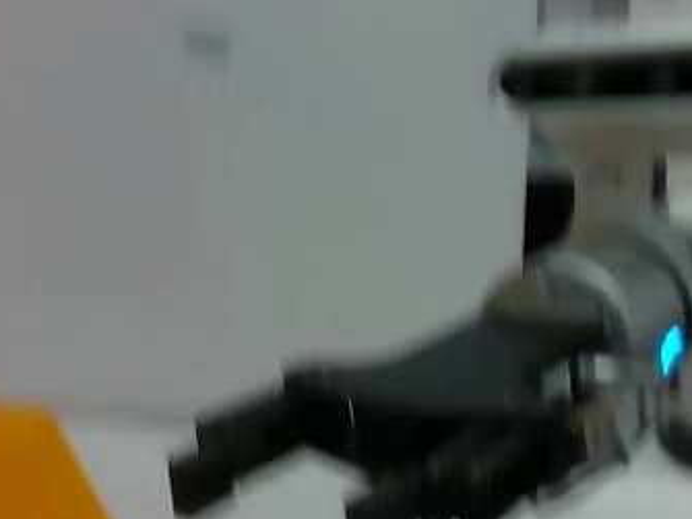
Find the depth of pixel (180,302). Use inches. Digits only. 33.0
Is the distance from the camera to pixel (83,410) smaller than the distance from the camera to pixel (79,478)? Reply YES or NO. NO.
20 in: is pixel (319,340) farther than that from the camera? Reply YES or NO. YES.
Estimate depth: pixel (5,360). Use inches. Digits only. 33.9
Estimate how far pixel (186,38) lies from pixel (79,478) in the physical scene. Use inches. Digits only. 15.3
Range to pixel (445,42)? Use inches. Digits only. 31.0
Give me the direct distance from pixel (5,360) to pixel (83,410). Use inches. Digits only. 2.6
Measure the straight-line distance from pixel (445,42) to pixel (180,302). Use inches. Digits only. 9.5
